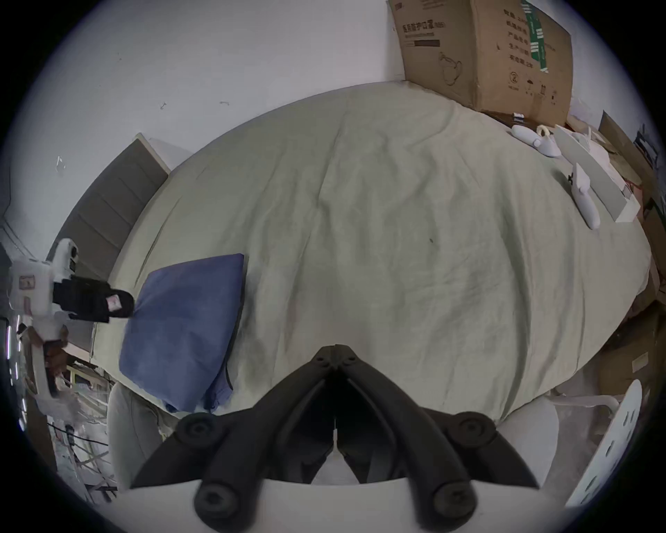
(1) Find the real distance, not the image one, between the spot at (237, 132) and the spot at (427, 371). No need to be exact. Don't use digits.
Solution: One hundred two centimetres.
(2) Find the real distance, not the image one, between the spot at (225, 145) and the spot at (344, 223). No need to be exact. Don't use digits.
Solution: Seventy-four centimetres.
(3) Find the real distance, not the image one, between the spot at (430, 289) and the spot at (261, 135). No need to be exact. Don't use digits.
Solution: Sixty-five centimetres.
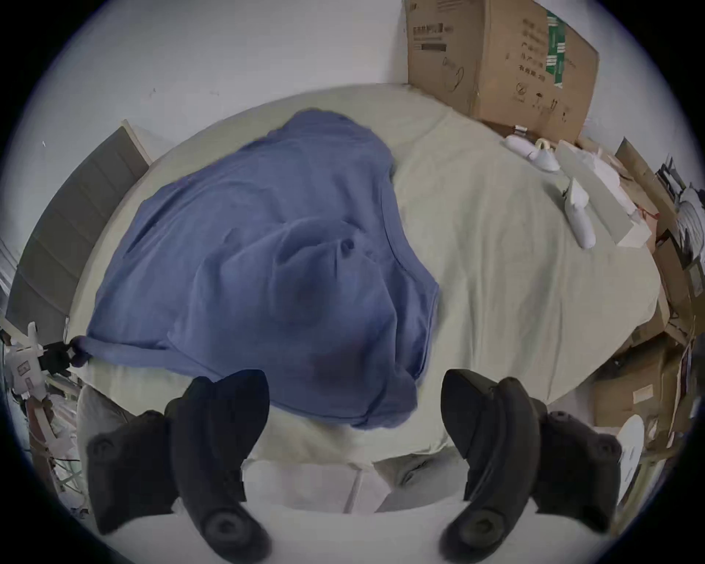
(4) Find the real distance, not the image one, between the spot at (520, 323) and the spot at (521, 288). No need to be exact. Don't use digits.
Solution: Four centimetres.
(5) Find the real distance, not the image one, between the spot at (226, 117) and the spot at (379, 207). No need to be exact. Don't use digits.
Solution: One hundred nine centimetres.
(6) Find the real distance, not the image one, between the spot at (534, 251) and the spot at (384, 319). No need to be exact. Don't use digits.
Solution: Twenty centimetres.
